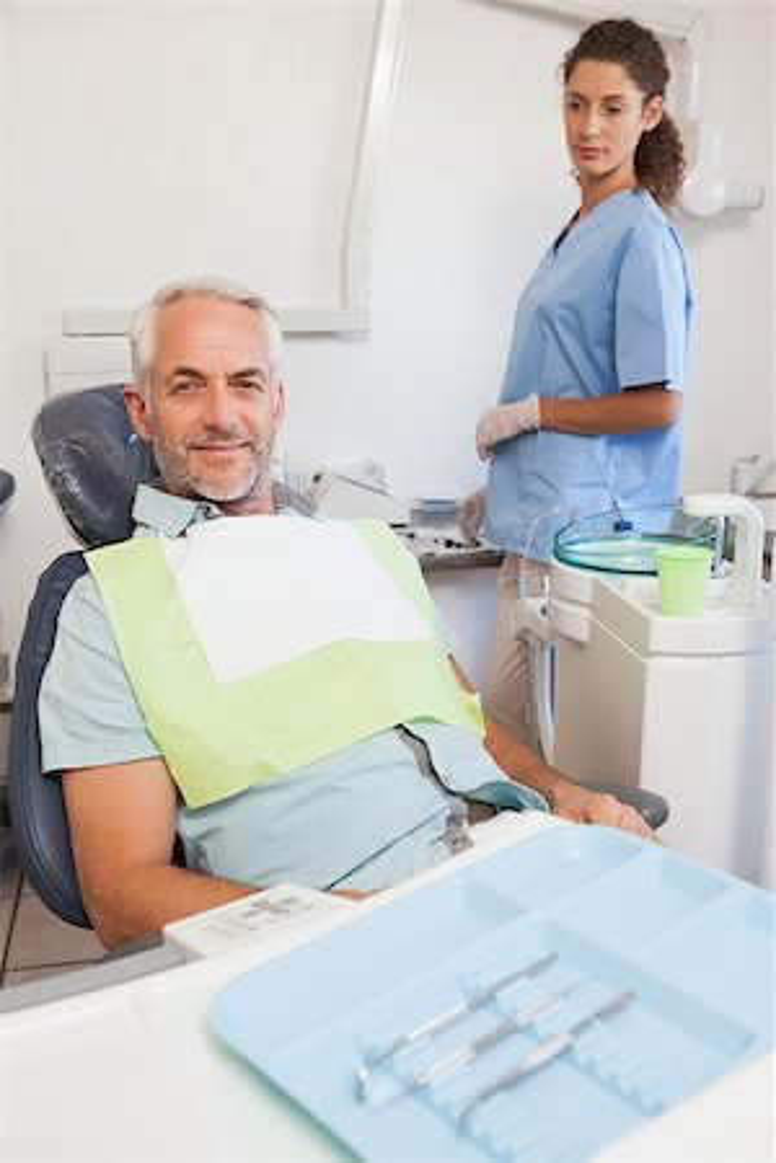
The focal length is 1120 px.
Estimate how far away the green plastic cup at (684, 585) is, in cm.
127.7
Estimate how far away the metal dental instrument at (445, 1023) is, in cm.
65.6
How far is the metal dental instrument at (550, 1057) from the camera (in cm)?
62.6
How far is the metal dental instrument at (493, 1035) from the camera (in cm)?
63.9
